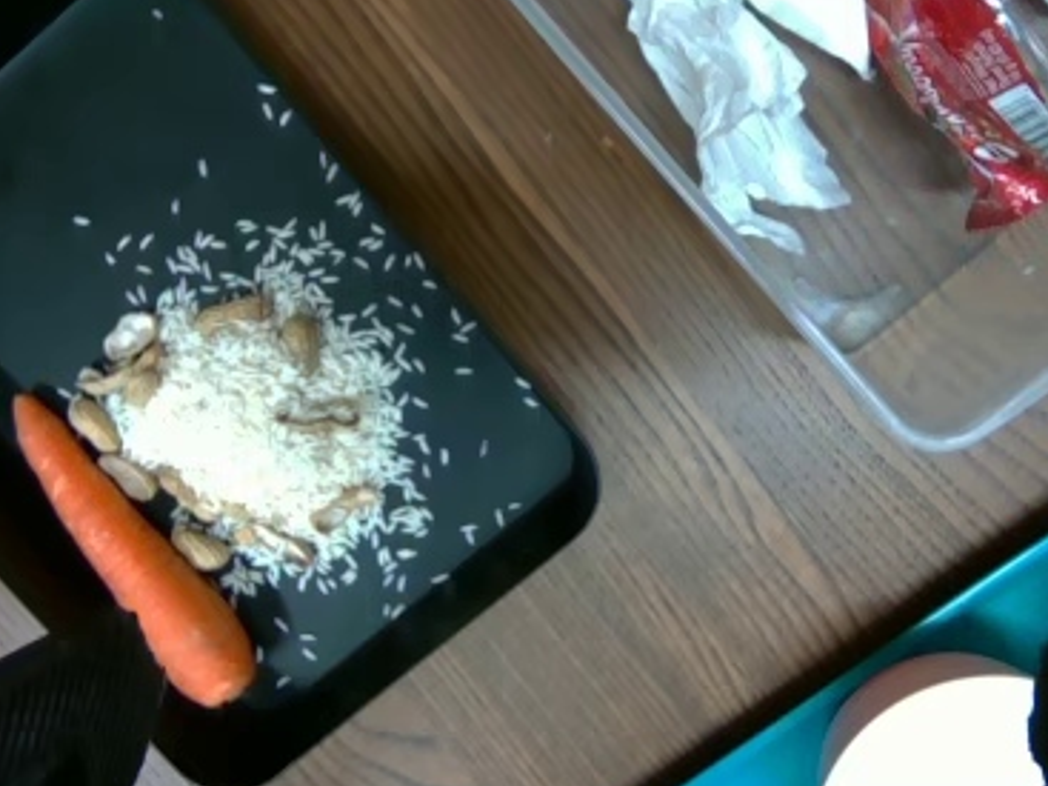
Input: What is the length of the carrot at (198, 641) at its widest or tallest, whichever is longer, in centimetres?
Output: I make the carrot at (198, 641) about 13.1 centimetres.
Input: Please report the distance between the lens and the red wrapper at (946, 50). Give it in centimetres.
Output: Depth: 30.9 centimetres.
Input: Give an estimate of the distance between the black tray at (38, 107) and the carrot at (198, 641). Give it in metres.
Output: My estimate is 0.199 metres.
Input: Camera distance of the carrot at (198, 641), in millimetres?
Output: That's 326 millimetres.
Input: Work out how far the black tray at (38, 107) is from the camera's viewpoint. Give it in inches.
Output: It's 13.0 inches away.
